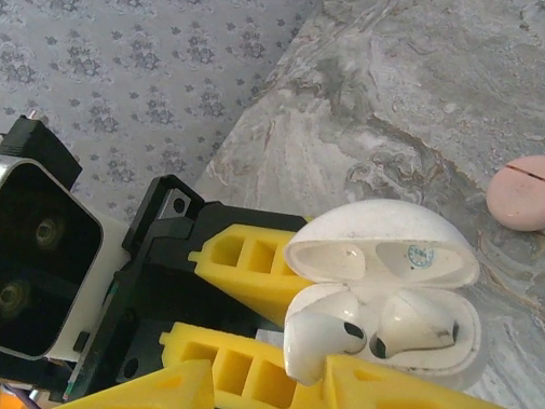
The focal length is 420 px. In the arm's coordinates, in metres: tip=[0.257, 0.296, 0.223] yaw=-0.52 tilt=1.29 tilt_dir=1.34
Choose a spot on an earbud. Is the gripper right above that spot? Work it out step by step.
Earbud: at (411, 324)
Going straight down, the gripper lands at: (284, 382)
Error right in the image ≈ 0.030 m
Error up in the image ≈ 0.007 m
Image right, in the arm's axes = (cos(yaw), sin(yaw)) = (cos(-0.52), sin(-0.52)) = (0.868, -0.497)
Image up, in the arm's axes = (-sin(yaw), cos(yaw)) = (0.497, 0.868)
Move = error right * image right + error up * image up = 0.030 * (0.868, -0.497) + 0.007 * (0.497, 0.868) = (0.030, -0.009) m
New position = tip + move = (0.257, 0.296) + (0.030, -0.009) = (0.287, 0.287) m
Length of the move = sqrt(0.030^2 + (-0.009)^2) = 0.031 m
Lined up (within 0.02 m)? 0.031 >= 0.02, so no
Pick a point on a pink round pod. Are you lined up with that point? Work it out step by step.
Pink round pod: at (534, 190)
Going straight down, the gripper lands at: (284, 382)
Error right in the image ≈ 0.055 m
Error up in the image ≈ 0.146 m
Image right, in the arm's axes = (cos(yaw), sin(yaw)) = (cos(-0.52), sin(-0.52)) = (0.868, -0.497)
Image up, in the arm's axes = (-sin(yaw), cos(yaw)) = (0.497, 0.868)
Move = error right * image right + error up * image up = 0.055 * (0.868, -0.497) + 0.146 * (0.497, 0.868) = (0.120, 0.099) m
New position = tip + move = (0.257, 0.296) + (0.120, 0.099) = (0.377, 0.395) m
Length of the move = sqrt(0.120^2 + 0.099^2) = 0.156 m
Lined up (within 0.02 m)? 0.156 >= 0.02, so no
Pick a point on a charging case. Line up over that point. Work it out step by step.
Charging case: at (364, 251)
Going straight down, the gripper lands at: (284, 382)
Error right in the image ≈ 0.025 m
Error up in the image ≈ 0.025 m
Image right, in the arm's axes = (cos(yaw), sin(yaw)) = (cos(-0.52), sin(-0.52)) = (0.868, -0.497)
Image up, in the arm's axes = (-sin(yaw), cos(yaw)) = (0.497, 0.868)
Move = error right * image right + error up * image up = 0.025 * (0.868, -0.497) + 0.025 * (0.497, 0.868) = (0.034, 0.009) m
New position = tip + move = (0.257, 0.296) + (0.034, 0.009) = (0.291, 0.305) m
Length of the move = sqrt(0.034^2 + 0.009^2) = 0.035 m
Lined up before moving (within 0.02 m)? 0.035 >= 0.02, so no
